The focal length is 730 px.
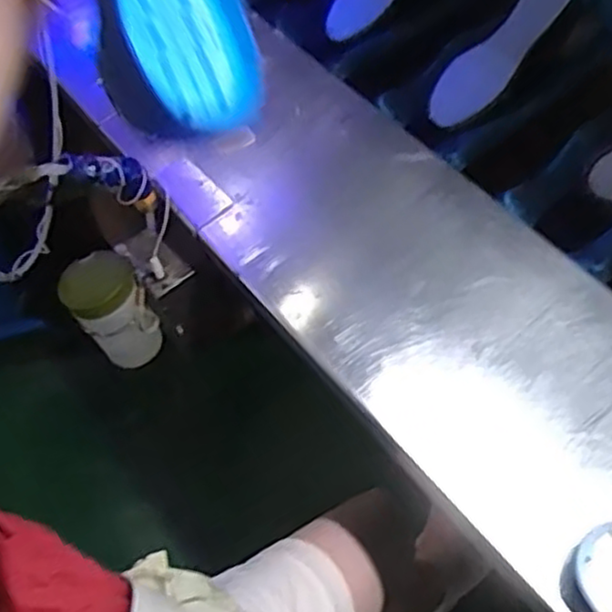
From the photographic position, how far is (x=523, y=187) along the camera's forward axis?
76.9 cm

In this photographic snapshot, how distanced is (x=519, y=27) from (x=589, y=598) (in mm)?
593

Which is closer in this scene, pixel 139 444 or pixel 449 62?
pixel 449 62

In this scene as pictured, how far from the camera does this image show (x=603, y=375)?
0.61 meters

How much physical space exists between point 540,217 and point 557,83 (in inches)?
7.09

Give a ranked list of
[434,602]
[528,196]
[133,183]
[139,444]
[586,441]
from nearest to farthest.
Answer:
[586,441] < [133,183] < [528,196] < [434,602] < [139,444]

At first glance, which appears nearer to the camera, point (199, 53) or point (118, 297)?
point (199, 53)

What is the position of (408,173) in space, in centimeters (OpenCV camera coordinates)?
(10.3, -13.4, 73.4)

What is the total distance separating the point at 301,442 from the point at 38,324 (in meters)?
0.54

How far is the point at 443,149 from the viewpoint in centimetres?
80.2

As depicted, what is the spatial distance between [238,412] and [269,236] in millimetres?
693

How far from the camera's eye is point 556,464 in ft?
1.91

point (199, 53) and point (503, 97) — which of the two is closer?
point (199, 53)

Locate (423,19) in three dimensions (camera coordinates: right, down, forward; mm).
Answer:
(145, -355, 894)

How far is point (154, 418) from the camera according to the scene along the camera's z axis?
4.336 ft

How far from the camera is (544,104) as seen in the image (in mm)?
815

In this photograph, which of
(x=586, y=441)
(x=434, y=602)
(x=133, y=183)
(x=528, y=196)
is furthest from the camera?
(x=434, y=602)

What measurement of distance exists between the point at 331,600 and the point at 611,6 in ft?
2.60

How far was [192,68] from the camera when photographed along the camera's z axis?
368 millimetres

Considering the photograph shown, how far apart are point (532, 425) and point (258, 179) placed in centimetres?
35.7

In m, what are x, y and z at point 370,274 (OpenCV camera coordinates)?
(0.060, -0.030, 0.681)

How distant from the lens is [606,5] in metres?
0.93

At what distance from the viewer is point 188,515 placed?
134.5 centimetres
